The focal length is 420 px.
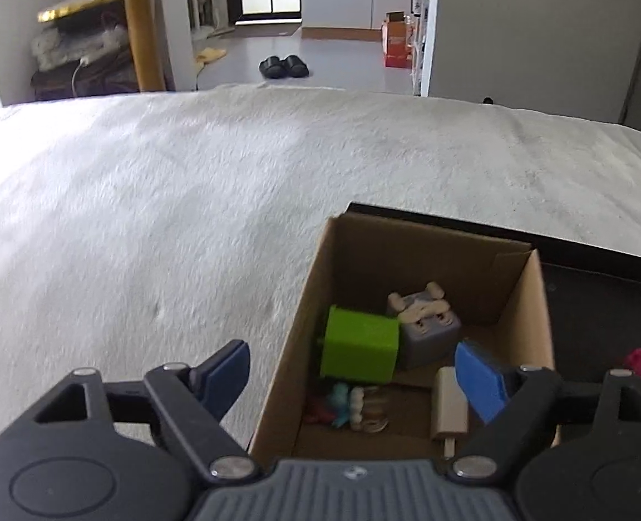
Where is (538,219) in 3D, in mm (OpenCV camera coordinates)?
(268, -50, 458)

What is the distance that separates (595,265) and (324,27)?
2.723 metres

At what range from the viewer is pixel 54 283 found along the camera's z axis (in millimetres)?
396

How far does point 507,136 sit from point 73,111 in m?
0.885

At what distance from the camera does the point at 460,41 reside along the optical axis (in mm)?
1393

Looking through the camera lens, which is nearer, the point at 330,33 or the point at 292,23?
the point at 330,33

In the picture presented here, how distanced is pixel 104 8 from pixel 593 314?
1.730m

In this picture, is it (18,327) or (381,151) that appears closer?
(18,327)

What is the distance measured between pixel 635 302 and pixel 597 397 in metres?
0.370

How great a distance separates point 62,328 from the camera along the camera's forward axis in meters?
0.352

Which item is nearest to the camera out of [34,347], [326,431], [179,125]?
[326,431]

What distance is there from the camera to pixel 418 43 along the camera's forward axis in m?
1.745

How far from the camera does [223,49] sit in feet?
7.930

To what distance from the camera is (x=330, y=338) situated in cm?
26.3

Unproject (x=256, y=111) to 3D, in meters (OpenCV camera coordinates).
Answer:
(-0.115, -0.259, 0.684)

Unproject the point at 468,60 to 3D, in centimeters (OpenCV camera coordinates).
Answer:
(58.2, -80.3, 144.3)

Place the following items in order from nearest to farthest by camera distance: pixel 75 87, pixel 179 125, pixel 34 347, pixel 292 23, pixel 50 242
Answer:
1. pixel 34 347
2. pixel 50 242
3. pixel 179 125
4. pixel 75 87
5. pixel 292 23

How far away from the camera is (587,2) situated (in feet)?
3.700

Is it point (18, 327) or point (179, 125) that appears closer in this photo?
point (18, 327)

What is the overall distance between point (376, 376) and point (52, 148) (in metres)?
0.725

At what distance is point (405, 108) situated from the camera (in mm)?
685

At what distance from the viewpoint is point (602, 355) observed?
0.305 metres

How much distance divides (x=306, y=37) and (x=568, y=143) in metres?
2.493
